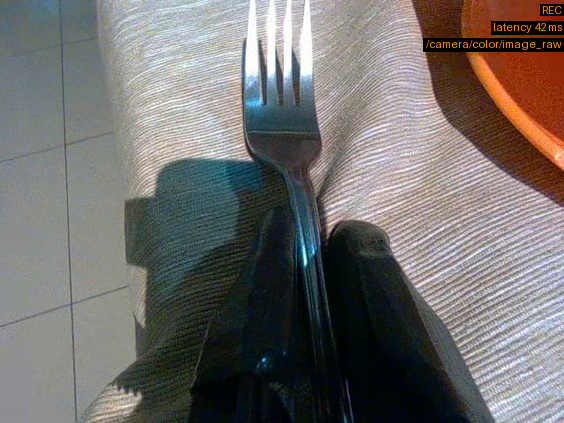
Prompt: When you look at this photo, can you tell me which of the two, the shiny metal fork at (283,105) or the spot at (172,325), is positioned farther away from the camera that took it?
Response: As for the shiny metal fork at (283,105) and the spot at (172,325), the farther away is the shiny metal fork at (283,105).

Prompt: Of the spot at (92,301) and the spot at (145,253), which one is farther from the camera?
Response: Given the spot at (145,253) and the spot at (92,301), the farther one from the lens is the spot at (92,301).

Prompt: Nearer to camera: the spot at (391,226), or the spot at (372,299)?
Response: Checking the spot at (391,226) against the spot at (372,299), the one with less depth is the spot at (372,299).

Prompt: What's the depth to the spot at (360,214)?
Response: Along the camera's viewing axis, the spot at (360,214) is 101 mm out.

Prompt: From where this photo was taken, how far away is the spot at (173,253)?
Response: The spot at (173,253) lies at roughly 104 mm from the camera.

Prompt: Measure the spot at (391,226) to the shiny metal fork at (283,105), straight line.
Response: The segment joining the spot at (391,226) and the shiny metal fork at (283,105) has a length of 59 mm.

